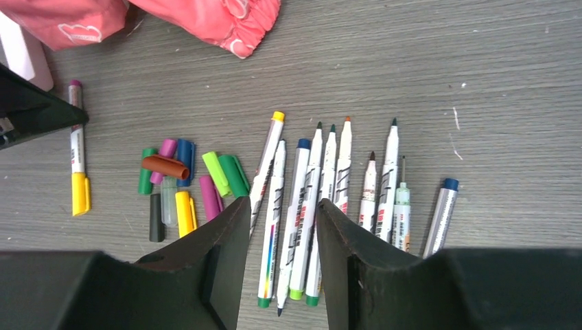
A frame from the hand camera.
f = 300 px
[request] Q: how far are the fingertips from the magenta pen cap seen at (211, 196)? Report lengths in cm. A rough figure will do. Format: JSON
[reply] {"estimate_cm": 11}
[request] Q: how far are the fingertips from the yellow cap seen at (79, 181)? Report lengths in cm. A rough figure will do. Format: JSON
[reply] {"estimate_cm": 24}
